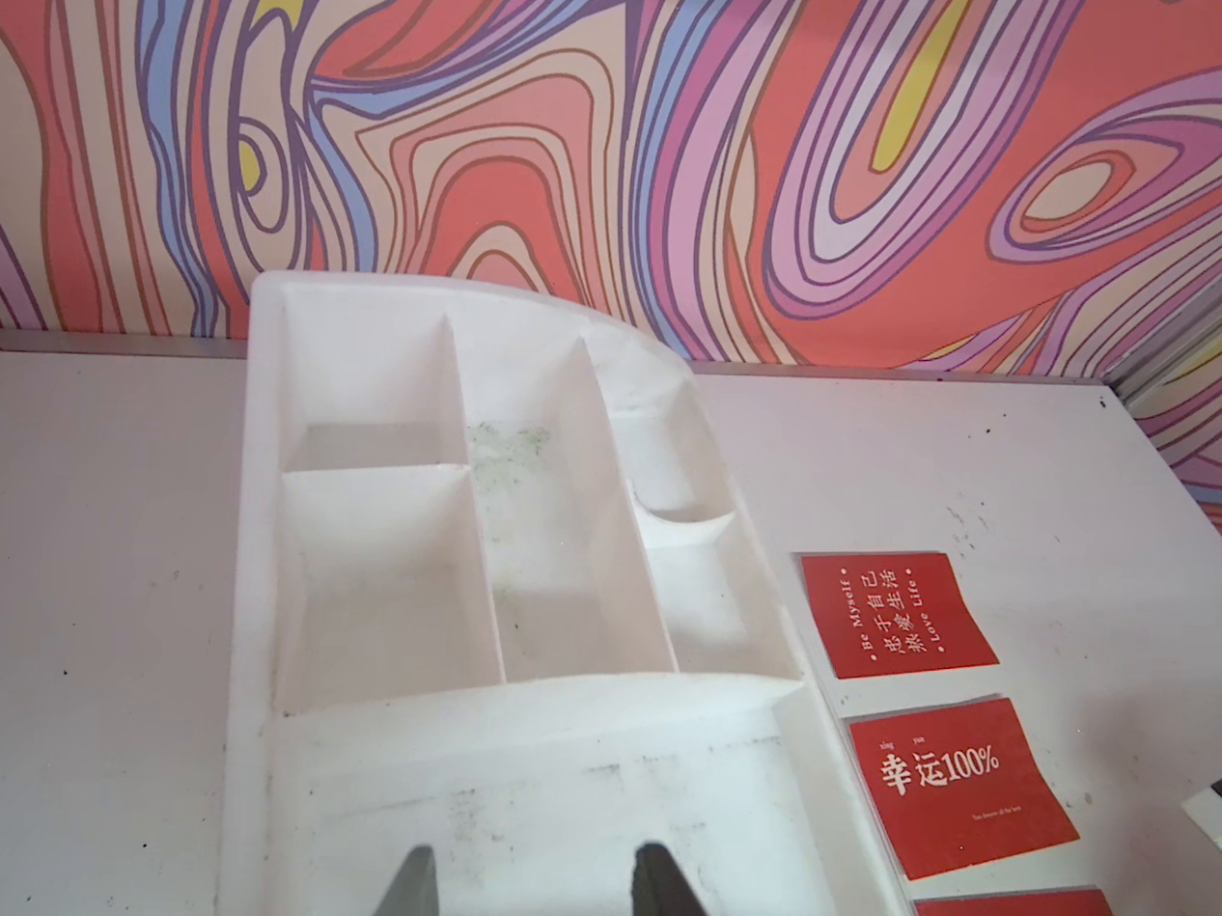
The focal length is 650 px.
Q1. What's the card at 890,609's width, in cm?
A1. 9.6

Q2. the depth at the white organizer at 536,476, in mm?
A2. 250

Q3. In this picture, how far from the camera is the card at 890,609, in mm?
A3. 517

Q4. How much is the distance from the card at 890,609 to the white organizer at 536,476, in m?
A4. 0.397

